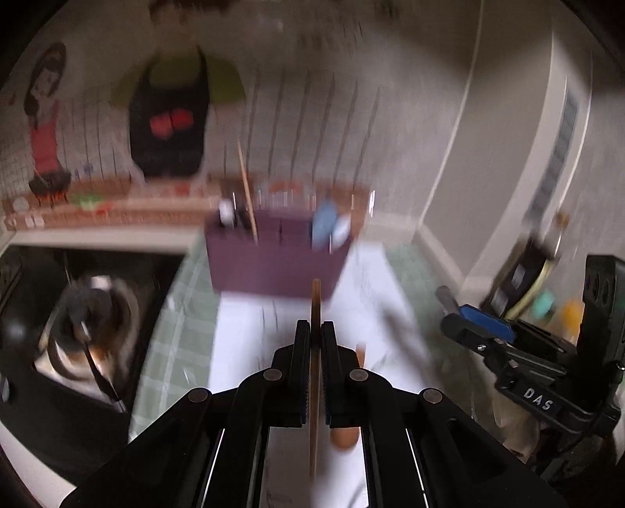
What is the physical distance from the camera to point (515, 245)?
0.33 m

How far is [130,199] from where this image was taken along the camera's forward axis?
376 mm

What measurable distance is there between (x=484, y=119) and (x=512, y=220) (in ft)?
0.63

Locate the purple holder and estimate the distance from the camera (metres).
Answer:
(274,270), 0.305 metres

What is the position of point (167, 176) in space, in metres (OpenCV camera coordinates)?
(-0.272, -0.165, 0.370)

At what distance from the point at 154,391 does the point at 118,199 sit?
1.328 ft

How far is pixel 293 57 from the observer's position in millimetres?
275

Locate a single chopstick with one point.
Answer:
(315, 305)

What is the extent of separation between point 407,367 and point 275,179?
377mm

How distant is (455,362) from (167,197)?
1.910 ft

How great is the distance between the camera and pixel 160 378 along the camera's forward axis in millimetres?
203

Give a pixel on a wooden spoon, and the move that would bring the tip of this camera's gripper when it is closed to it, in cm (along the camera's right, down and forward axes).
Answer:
(346, 436), offset (3.5, 14.5, 7.4)

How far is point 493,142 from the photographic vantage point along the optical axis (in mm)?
287

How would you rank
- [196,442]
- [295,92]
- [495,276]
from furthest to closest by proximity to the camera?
[495,276] → [295,92] → [196,442]

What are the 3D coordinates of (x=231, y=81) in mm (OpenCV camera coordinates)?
(-130, -294, 286)

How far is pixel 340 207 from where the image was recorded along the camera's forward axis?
0.47 m

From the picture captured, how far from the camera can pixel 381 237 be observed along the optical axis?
1.667 ft

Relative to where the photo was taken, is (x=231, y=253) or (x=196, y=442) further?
(x=231, y=253)

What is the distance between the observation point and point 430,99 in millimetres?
334

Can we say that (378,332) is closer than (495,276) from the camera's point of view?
Yes
